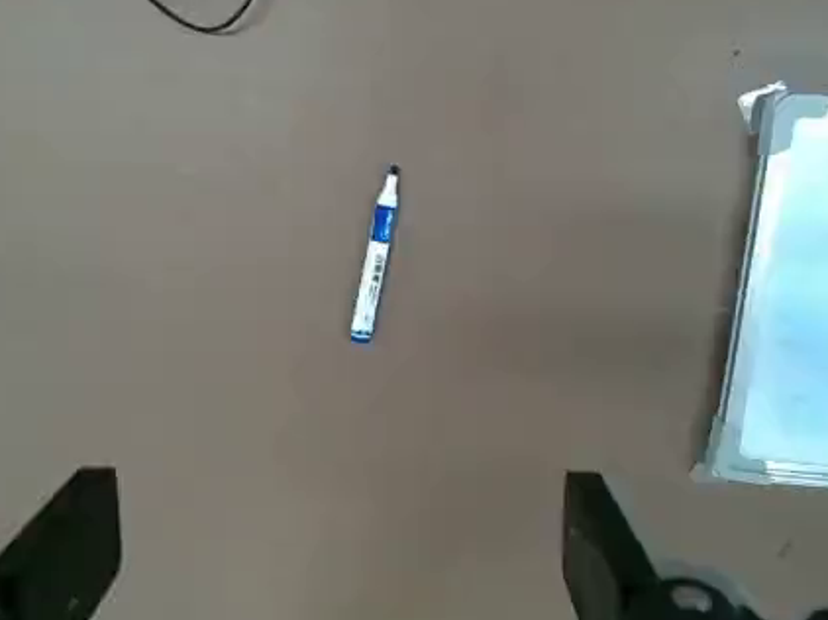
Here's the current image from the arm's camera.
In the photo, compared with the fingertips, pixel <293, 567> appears lower.
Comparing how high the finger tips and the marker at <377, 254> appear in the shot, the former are lower.
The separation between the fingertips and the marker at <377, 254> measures 42.0 cm.
